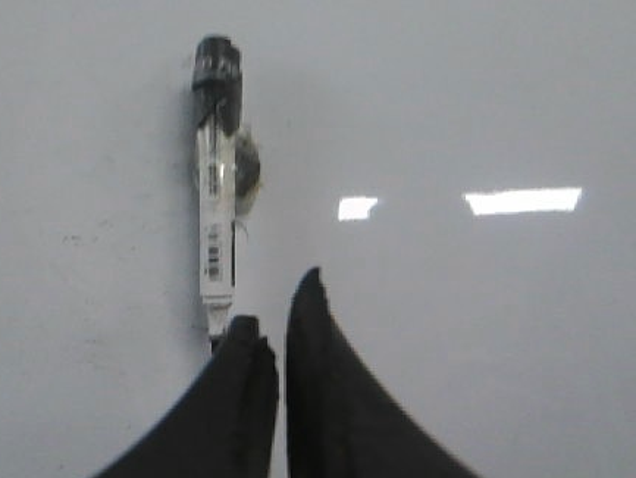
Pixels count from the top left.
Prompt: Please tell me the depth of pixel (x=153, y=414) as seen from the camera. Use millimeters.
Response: 316 millimeters

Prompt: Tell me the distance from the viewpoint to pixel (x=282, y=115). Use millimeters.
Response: 327 millimeters

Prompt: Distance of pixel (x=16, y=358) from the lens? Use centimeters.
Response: 31.4 centimeters

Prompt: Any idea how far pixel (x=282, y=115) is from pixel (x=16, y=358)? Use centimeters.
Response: 15.9 centimeters

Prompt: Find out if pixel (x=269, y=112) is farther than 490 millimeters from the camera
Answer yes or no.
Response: no

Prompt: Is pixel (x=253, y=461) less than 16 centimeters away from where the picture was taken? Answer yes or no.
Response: yes

